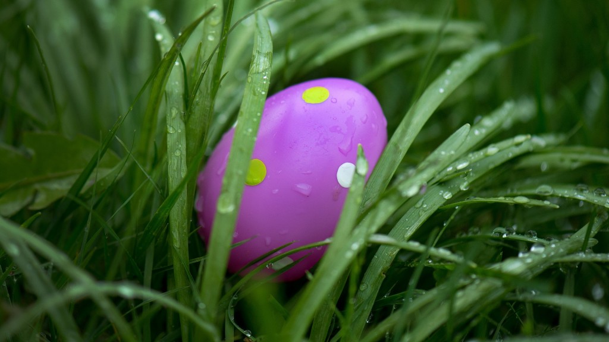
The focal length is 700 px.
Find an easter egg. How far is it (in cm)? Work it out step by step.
Position in the image: (296, 171)
Edge pixels: (228, 268), (358, 84)
Apparent size = √((358 - 228)² + (268 - 84)²) = 225 px
True size ≈ 5.9 cm
Depth = focal length · true size / apparent size = 700 · 5.9 / 225 = 18.4 cm
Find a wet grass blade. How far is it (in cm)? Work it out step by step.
Position in the image: (237, 168)
Edge pixels: (206, 319), (267, 22)
Apparent size = √((267 - 206)² + (319 - 22)²) = 303 px
True size ≈ 7.1 cm
Depth = focal length · true size / apparent size = 700 · 7.1 / 303 = 16.4 cm
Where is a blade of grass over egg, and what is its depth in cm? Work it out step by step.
Position in the image: (176, 171)
Edge pixels: (167, 27), (188, 339)
Apparent size = √((188 - 167)² + (339 - 27)²) = 313 px
True size ≈ 8.0 cm
Depth = focal length · true size / apparent size = 700 · 8.0 / 313 = 17.9 cm
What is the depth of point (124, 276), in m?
0.187
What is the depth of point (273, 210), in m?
0.181
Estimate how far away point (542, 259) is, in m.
0.170
